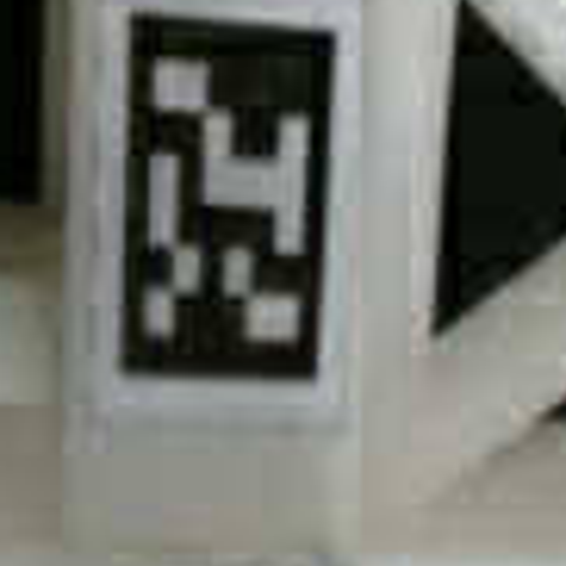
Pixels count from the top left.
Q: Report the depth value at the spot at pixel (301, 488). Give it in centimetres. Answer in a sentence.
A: In this image, the depth of the spot at pixel (301, 488) is roughly 9.9 centimetres.
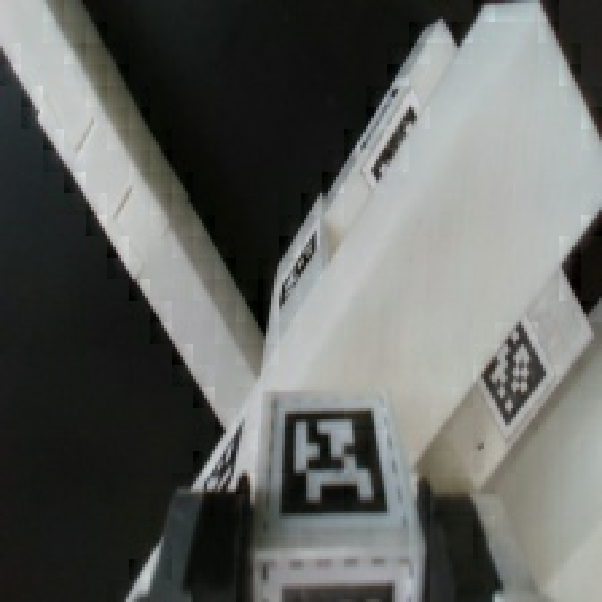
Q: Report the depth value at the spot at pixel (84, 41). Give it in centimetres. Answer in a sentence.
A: In this image, the depth of the spot at pixel (84, 41) is roughly 17.2 centimetres.
